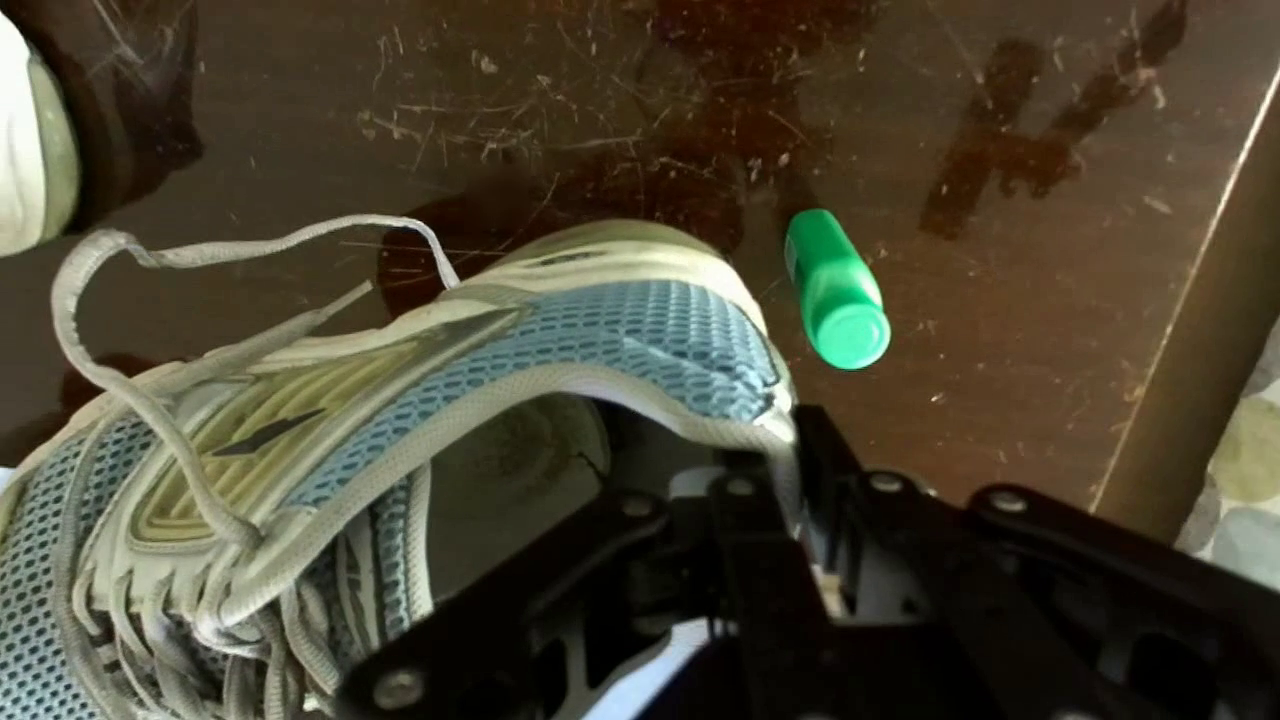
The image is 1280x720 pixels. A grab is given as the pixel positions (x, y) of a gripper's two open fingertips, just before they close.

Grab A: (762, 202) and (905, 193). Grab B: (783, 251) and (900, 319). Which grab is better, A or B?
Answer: B

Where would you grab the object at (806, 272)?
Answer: [[768, 297], [904, 284]]

